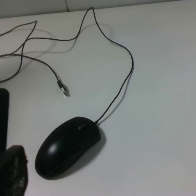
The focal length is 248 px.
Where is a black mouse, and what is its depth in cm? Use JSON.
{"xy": [69, 146], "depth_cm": 36.8}
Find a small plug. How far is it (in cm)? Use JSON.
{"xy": [63, 90], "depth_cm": 47.2}
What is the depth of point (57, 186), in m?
0.368
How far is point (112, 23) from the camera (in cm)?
61.4
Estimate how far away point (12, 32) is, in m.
0.605
